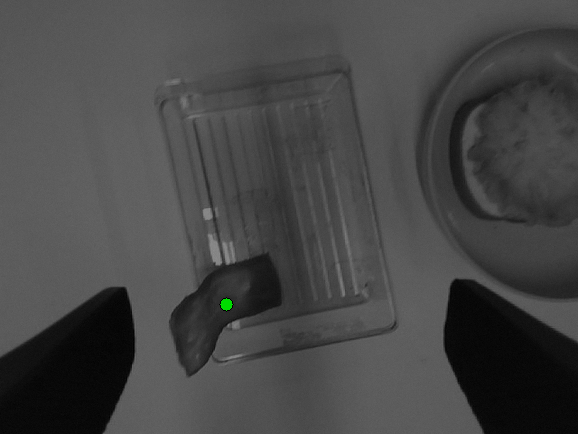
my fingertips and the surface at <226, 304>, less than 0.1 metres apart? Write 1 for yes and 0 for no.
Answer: 0
